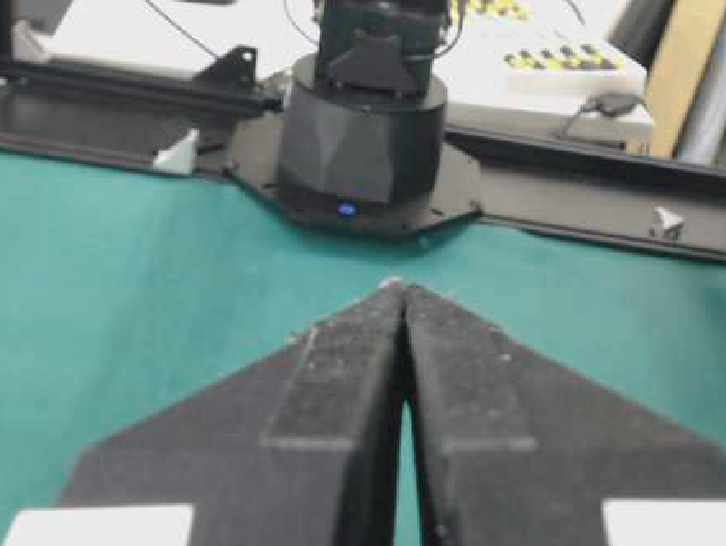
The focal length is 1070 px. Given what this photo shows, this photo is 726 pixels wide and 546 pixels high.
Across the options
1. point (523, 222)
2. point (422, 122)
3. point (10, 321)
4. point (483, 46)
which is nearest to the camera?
point (10, 321)

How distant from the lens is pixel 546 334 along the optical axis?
703mm

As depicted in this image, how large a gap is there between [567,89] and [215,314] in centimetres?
55.5

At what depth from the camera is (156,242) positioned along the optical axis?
72.3 cm

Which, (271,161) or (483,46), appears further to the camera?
(483,46)

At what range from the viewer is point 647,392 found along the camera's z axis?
66.6cm

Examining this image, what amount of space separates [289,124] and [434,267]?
143 mm

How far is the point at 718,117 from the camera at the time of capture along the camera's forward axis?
2442 mm

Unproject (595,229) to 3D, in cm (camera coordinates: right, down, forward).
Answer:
(18.3, -3.4, 83.3)

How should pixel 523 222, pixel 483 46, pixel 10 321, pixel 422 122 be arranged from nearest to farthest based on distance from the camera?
pixel 10 321 → pixel 422 122 → pixel 523 222 → pixel 483 46

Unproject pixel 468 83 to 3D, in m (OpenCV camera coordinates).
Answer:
(0.104, -0.187, 1.047)

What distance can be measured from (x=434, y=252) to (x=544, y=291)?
0.276ft

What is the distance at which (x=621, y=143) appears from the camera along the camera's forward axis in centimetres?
110.1

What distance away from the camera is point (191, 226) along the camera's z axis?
747mm

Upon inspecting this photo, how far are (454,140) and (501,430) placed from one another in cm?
84.7

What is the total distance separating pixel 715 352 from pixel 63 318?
42.6cm

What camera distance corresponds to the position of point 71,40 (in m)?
1.00

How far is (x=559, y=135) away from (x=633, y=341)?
1.255 ft

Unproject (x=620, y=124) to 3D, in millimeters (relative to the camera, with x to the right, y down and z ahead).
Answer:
(257, -149, 1058)

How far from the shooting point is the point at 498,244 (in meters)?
0.80

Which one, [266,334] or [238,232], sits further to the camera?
[238,232]

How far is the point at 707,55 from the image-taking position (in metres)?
2.31
